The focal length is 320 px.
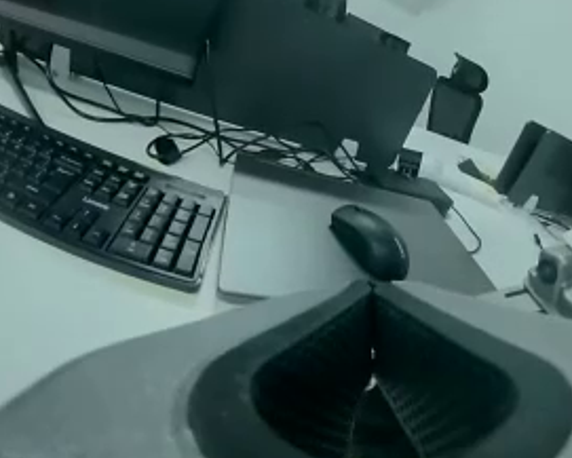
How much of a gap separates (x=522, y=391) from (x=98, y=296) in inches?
11.22

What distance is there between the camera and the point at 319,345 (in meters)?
0.091

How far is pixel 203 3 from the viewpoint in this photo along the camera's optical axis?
0.328 m

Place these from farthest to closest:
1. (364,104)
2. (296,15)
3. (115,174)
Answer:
(364,104)
(296,15)
(115,174)

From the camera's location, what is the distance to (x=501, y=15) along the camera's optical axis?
1761mm

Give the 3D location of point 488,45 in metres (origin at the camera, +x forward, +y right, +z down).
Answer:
(1.912, 1.609, -1.426)

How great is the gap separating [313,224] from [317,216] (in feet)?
0.068

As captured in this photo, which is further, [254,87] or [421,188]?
[421,188]

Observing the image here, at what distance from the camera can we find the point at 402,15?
9.568 ft

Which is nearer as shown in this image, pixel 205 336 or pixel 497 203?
pixel 205 336

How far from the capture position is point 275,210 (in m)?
0.394

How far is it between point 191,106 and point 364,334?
525 mm

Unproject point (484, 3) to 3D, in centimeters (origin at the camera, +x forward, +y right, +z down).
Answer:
(192.1, 168.3, -191.2)

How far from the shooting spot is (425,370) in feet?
0.288

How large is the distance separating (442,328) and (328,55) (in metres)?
0.513

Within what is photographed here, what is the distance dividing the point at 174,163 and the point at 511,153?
841 millimetres

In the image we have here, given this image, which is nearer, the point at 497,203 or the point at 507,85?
the point at 497,203

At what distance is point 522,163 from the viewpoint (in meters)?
0.703

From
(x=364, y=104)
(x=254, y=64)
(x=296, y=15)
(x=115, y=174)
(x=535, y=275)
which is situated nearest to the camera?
(x=535, y=275)

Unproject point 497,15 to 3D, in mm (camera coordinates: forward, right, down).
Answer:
(1805, 1688, -1681)

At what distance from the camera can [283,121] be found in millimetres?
561

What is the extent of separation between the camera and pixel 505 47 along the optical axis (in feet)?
5.758

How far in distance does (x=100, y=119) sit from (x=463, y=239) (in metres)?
0.627
